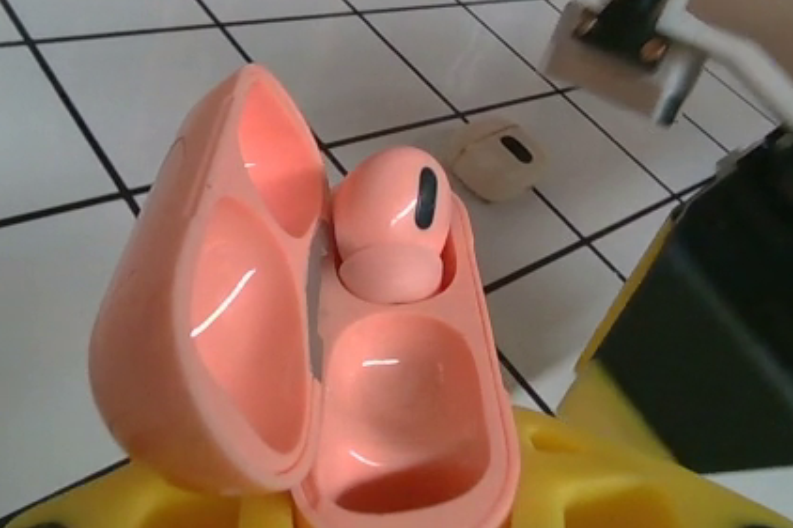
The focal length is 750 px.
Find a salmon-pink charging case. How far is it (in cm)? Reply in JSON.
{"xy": [395, 451], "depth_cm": 7.3}
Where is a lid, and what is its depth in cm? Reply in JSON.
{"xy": [190, 316], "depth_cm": 5.7}
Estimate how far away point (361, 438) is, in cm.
7.3
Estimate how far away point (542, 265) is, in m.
0.35
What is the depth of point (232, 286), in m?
0.07
